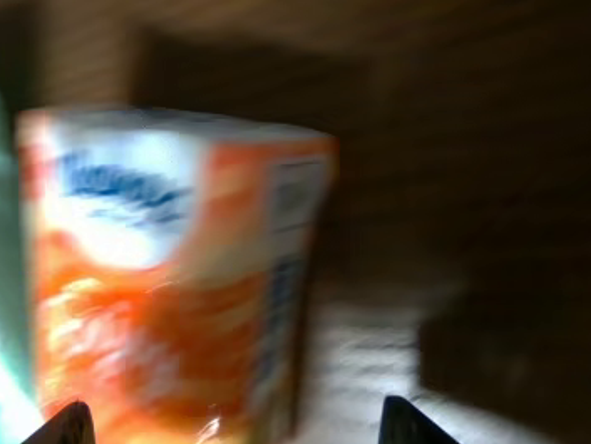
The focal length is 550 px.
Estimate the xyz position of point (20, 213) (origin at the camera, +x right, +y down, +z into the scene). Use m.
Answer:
(-0.070, -0.002, 0.132)

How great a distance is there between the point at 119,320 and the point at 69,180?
0.082 ft

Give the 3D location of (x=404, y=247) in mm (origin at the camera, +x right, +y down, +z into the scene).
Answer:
(19, 5, 103)

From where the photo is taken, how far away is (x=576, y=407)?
95mm

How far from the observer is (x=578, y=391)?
9.5 cm

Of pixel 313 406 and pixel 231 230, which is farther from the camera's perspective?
pixel 313 406

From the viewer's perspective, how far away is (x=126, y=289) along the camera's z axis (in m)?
0.088

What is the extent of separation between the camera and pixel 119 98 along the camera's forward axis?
0.407 ft

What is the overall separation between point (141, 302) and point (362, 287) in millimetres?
43

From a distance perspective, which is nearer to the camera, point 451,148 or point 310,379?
point 451,148

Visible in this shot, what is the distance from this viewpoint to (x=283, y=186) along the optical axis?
8.9cm

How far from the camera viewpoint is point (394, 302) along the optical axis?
4.15 inches

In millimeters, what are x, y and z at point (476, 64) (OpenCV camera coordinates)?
(28, -25, 92)

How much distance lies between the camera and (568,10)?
0.281 ft

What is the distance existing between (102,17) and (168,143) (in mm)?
61

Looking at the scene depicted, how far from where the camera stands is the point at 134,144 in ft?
0.265

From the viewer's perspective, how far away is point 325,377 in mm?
115

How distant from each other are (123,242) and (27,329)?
6.0cm

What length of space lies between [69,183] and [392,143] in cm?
5.6

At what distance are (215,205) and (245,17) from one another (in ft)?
0.149

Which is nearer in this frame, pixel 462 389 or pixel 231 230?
pixel 231 230
